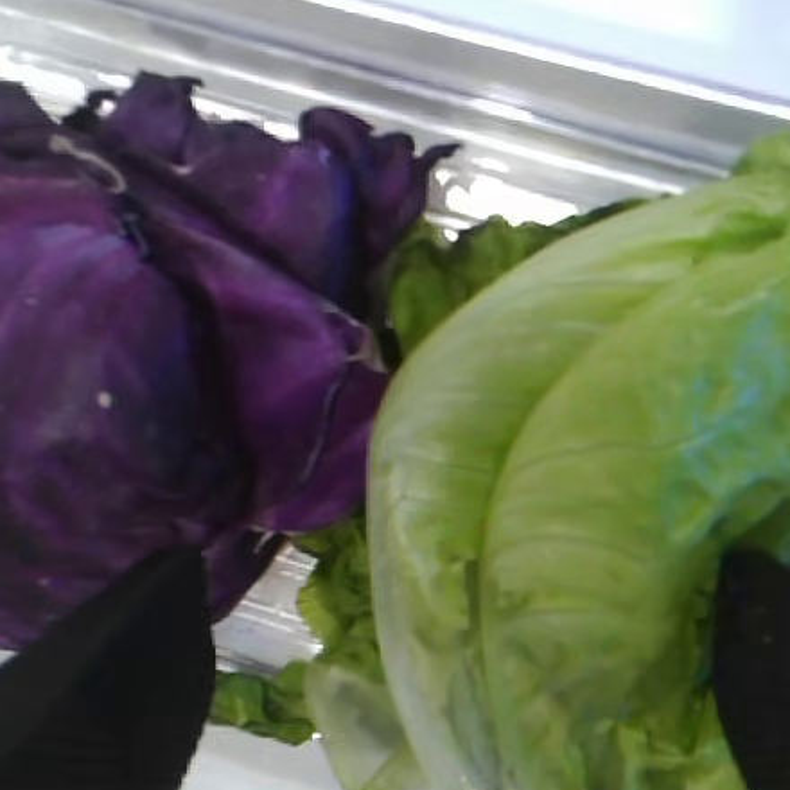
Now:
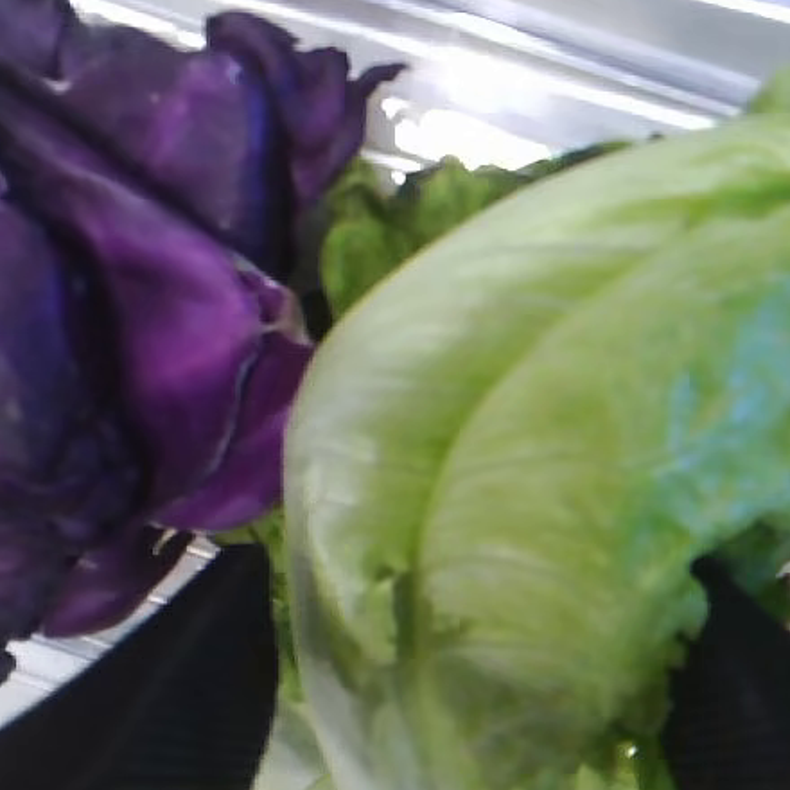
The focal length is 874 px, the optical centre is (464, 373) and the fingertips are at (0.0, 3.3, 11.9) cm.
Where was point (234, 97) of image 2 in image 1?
[324, 175]
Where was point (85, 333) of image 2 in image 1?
[205, 366]
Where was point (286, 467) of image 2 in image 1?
[371, 472]
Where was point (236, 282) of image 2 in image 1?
[325, 322]
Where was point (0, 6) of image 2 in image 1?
[137, 109]
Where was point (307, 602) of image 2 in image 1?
[390, 585]
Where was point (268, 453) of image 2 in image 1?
[351, 463]
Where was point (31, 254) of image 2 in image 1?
[165, 303]
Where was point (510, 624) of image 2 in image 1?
[566, 590]
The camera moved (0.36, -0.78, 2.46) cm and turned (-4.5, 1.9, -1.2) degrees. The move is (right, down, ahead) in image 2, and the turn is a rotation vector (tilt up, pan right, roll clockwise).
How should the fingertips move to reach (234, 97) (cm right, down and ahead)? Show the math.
Match in image 1: (324, 175)
Lens distortion: small
With the camera's turn undone = (324, 175) rotated by (4.5, -1.9, 1.2) degrees = (296, 97)
Shift in x = 296 - 234 = 62 px
Pixels from centre = 296 - 464 = -168 px
Depth = (focal length × move right - pixels from centre × move ahead) / shift = (874 × 0.36 - (-168) × 2.46) / 62 = (314.64 - (-413.28)) / 62 = 727.92 / 62 = 11.7 cm
Right of the camera = (x - centre x) × depth / focal length = (234 - 464) × 11.7 / 874 = -3.1 cm
Down from the camera = (y - centre y) × depth / focal length = (97 - 373) × 11.7 / 874 = -3.7 cm
From the fingertips = (right, down, depth) - fingertips = (-3.1, -3.7, 11.7) - (0.0, 3.3, 11.9) = (-3.1, -7.0, -0.2) cm
Is that point where the fingertips would close? no
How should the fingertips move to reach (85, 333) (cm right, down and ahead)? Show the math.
Match in image 1: (205, 366)
Lens distortion: small
With the camera's turn undone = (205, 366) rotated by (4.5, -1.9, 1.2) degrees = (173, 291)
Shift in x = 173 - 85 = 88 px
Pixels from centre = 173 - 464 = -291 px
Depth = (focal length × move right - pixels from centre × move ahead) / shift = (874 × 0.36 - (-291) × 2.46) / 88 = (314.64 - (-715.86)) / 88 = 1030.5 / 88 = 11.7 cm
Right of the camera = (x - centre x) × depth / focal length = (85 - 464) × 11.7 / 874 = -5.1 cm
Down from the camera = (y - centre y) × depth / focal length = (333 - 373) × 11.7 / 874 = -0.5 cm
From the fingertips = (right, down, depth) - fingertips = (-5.1, -0.5, 11.7) - (0.0, 3.3, 11.9) = (-5.1, -3.8, -0.2) cm
Is that point where the fingertips would close? no
